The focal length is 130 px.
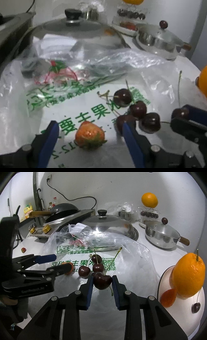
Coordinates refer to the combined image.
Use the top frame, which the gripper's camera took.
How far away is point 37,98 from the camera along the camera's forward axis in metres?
0.159

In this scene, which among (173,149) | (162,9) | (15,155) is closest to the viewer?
(15,155)

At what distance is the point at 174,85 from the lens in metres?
0.194

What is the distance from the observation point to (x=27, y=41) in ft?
0.771

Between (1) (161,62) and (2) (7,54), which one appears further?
(2) (7,54)

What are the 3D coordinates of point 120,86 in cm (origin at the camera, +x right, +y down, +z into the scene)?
(3.0, 0.4, 22.8)

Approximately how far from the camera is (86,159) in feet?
0.404

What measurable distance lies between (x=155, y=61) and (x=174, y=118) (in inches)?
4.37

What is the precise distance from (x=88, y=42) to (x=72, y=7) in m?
0.360

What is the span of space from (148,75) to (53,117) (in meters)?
0.173

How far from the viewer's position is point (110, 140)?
147 mm

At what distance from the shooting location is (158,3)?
529 mm

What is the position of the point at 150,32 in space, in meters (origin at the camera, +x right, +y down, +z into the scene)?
(0.138, -0.152, 0.324)

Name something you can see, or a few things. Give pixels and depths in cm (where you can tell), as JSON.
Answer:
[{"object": "clear plastic bag", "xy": [70, 103]}, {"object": "strawberry", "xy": [89, 135], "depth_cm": 11.9}]

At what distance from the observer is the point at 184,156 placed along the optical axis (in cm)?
6.4

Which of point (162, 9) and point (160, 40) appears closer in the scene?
point (160, 40)

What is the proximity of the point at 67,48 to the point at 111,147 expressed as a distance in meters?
0.149

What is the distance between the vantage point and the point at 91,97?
198 millimetres
